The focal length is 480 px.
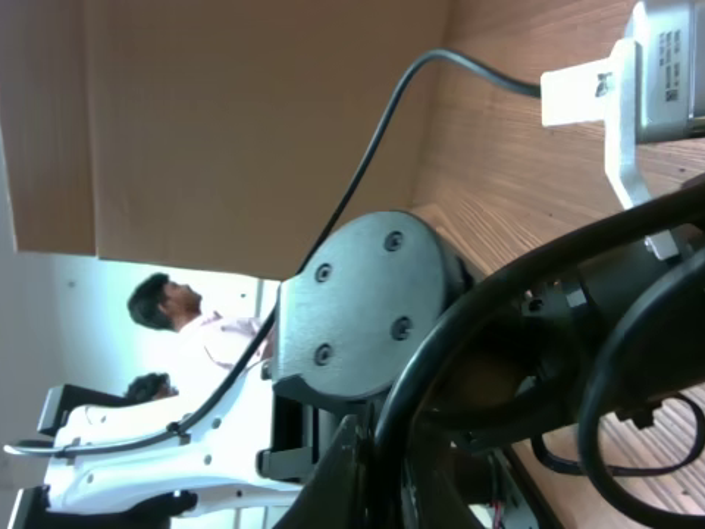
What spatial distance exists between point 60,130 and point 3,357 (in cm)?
196.8

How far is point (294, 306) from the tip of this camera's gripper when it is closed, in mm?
66

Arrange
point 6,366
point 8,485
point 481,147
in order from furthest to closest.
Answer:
point 8,485 > point 6,366 > point 481,147

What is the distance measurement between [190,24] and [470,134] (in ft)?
1.638

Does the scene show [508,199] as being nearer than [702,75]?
No

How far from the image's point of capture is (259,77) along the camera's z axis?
2.779 ft

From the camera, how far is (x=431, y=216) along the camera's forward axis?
85.8 cm

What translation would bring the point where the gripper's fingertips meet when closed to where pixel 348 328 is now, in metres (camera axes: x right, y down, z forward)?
(-0.007, -0.017, 0.040)

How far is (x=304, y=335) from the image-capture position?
5.70 inches

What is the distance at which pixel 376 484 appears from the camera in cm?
8.2

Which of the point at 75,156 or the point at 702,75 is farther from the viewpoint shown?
the point at 75,156

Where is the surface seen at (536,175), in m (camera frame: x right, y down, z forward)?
(0.214, -0.103, 0.537)

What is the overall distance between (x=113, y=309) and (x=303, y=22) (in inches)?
75.18

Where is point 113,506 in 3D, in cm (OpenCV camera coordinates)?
(-14.7, 15.0, 30.3)

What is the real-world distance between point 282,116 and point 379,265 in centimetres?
80.0

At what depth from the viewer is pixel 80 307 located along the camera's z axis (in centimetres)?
227.5

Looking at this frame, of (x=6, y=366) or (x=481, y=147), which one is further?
(x=6, y=366)

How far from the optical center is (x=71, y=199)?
0.904 meters

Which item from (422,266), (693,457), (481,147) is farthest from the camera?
(481,147)

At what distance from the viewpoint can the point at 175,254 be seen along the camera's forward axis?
968 mm

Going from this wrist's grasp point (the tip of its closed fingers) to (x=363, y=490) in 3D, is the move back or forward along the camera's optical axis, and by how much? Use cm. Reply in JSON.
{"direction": "back", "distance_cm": 2.4}

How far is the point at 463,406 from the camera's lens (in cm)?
14.3

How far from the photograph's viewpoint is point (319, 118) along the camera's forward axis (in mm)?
885

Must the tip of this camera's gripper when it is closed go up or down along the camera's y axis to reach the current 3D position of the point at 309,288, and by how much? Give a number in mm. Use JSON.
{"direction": "up", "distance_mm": 27}

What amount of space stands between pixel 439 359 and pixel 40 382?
2.818 metres

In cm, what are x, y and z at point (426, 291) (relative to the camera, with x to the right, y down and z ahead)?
(1.9, 0.7, 12.2)

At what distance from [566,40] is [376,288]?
1.636ft
